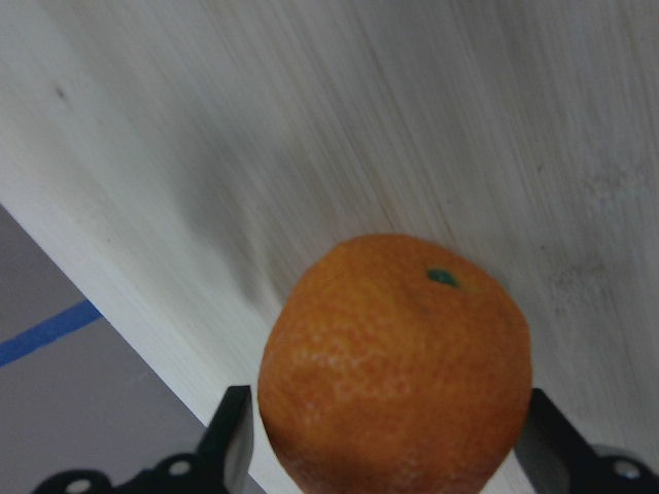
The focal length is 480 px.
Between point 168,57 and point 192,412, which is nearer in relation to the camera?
point 168,57

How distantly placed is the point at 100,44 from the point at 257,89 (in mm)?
43

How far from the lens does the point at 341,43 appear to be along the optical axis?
12.6 centimetres

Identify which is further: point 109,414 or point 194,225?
point 109,414

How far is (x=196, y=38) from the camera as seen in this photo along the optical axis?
12.7 cm

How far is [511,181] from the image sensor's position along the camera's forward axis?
5.63 inches

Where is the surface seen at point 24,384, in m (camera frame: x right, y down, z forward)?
(-0.133, 0.059, 0.206)

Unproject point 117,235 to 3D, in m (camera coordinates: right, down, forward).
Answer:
(-0.071, -0.005, 0.157)

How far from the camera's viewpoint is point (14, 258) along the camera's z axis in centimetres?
17.2

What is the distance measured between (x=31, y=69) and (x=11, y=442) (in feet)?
0.604

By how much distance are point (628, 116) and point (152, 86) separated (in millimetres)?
133

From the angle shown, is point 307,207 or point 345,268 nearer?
point 345,268

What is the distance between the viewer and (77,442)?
0.224 metres

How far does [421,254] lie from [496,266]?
0.128 ft

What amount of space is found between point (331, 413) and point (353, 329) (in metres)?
0.020

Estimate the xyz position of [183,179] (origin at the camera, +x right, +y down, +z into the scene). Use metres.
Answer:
(-0.046, -0.021, 0.147)

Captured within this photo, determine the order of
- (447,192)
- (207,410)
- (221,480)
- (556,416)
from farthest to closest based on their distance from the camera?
(207,410)
(447,192)
(556,416)
(221,480)

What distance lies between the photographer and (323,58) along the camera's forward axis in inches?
5.04

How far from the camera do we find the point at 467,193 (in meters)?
0.145

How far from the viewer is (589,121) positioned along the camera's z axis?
0.133m

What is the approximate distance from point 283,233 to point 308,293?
0.036 metres

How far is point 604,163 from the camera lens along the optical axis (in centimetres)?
13.9

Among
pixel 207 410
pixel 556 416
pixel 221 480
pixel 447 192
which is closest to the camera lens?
pixel 221 480
